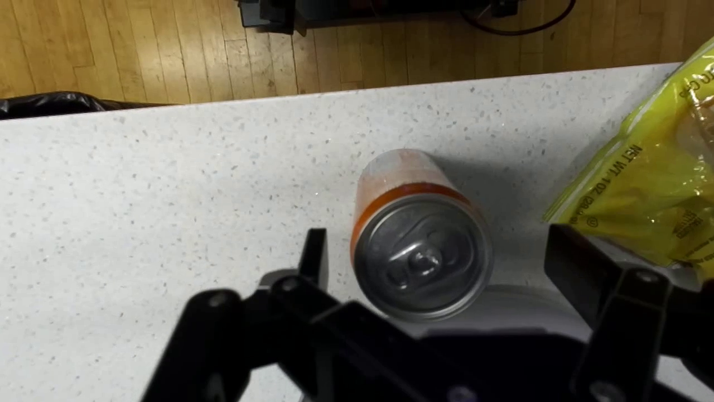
> width of the lid seen at (422, 249), in cm? Round it.
approx. 6 centimeters
